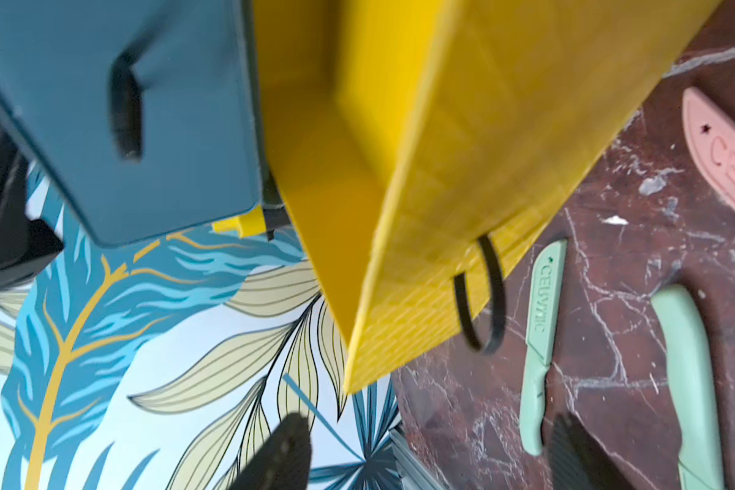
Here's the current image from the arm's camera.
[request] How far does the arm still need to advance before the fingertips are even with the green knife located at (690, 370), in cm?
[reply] 6.7 centimetres
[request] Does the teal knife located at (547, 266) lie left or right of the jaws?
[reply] right
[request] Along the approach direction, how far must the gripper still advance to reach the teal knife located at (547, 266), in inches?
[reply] 5.8 inches
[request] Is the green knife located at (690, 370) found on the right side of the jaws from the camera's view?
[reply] yes
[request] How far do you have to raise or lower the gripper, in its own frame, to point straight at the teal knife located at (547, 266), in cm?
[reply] down by 6.1 centimetres
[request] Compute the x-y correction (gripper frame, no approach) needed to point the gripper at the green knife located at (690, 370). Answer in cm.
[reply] right by 11.4 centimetres, then down by 5.5 centimetres
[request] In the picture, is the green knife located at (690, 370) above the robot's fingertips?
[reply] yes
